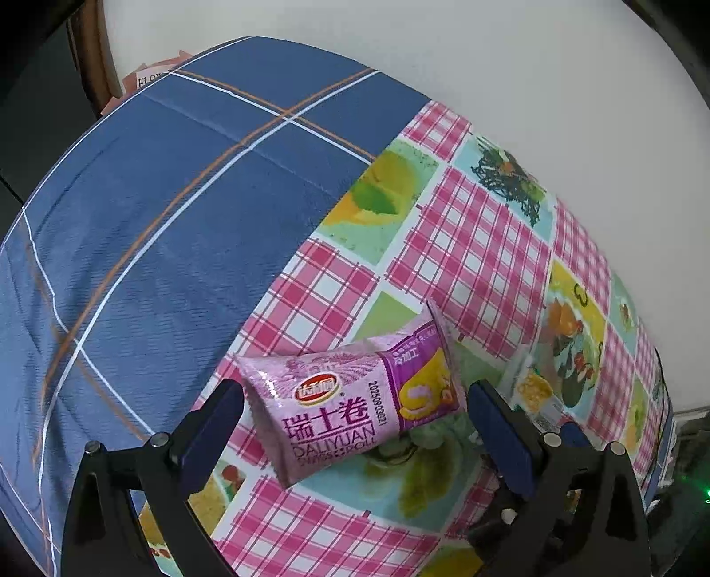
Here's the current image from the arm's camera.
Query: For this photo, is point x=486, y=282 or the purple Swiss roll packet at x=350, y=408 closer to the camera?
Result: the purple Swiss roll packet at x=350, y=408
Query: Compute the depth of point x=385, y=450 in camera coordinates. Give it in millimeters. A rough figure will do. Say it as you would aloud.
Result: one hundred thirty-three millimetres
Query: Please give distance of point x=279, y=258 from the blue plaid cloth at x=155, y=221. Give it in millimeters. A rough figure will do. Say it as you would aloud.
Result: ninety millimetres
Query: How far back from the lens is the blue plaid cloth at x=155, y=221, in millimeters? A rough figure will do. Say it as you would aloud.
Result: one hundred thirty-four millimetres
